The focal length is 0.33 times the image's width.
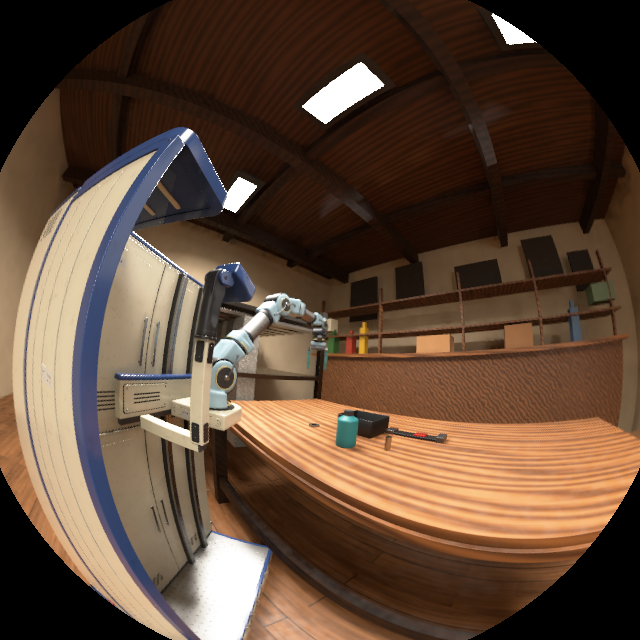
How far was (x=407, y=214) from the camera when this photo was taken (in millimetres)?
2284

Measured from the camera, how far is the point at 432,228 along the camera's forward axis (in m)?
2.64

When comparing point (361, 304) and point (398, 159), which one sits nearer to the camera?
point (398, 159)

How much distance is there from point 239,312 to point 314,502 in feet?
5.68

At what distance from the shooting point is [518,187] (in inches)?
49.47

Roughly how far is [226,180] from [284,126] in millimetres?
1064

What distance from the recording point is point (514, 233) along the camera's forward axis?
6.898 feet

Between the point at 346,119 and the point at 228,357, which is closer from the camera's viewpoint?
the point at 228,357

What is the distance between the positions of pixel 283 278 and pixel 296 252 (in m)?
0.74

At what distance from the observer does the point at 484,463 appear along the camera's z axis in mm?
461

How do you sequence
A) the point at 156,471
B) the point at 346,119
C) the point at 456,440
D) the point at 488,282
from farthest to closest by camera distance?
the point at 488,282
the point at 346,119
the point at 456,440
the point at 156,471

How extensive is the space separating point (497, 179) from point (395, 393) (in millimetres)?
2830

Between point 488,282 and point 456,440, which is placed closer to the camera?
point 456,440

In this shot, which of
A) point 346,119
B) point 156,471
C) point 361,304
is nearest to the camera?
point 156,471

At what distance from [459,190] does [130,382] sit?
300.2 centimetres

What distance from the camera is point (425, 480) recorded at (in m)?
0.45

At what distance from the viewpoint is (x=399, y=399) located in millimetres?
2529

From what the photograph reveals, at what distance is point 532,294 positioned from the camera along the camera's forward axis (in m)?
1.87

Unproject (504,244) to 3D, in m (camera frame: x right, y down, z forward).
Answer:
(2.722, -1.114, 2.156)

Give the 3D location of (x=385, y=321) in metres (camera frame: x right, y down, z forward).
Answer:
(1.172, 0.027, 3.681)

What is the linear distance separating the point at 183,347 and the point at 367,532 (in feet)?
5.23

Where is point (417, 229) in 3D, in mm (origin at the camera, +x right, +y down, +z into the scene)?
(1454, -1349, 2743)

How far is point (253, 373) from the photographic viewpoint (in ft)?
5.36
